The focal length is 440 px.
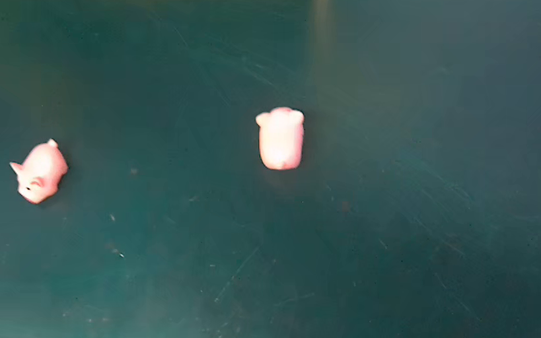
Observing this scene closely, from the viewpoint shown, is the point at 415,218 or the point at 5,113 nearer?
the point at 415,218

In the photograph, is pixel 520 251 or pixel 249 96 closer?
pixel 520 251

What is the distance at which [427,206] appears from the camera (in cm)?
31.8

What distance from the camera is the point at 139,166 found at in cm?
35.3

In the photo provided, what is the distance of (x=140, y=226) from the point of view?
0.33 metres

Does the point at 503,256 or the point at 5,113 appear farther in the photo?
the point at 5,113

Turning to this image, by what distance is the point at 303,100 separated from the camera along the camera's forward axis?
36.2 cm

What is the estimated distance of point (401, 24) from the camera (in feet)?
1.25

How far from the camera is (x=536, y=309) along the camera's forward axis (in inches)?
11.24

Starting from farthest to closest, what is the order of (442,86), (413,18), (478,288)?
(413,18), (442,86), (478,288)

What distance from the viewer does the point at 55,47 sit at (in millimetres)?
418

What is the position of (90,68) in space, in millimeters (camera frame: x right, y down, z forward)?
(-169, -87, 402)

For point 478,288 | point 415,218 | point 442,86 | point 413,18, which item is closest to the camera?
point 478,288

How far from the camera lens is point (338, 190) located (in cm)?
32.8

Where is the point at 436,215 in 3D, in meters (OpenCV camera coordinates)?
(0.105, 0.030, 0.314)

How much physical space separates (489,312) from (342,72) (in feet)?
0.62

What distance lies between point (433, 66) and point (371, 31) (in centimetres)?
5.4

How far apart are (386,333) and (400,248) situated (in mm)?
53

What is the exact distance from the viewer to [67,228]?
1.102ft

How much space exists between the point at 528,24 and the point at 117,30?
1.084ft

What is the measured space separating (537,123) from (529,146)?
0.02 meters

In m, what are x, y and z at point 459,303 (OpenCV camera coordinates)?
(0.112, 0.078, 0.290)

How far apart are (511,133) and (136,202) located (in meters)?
0.27
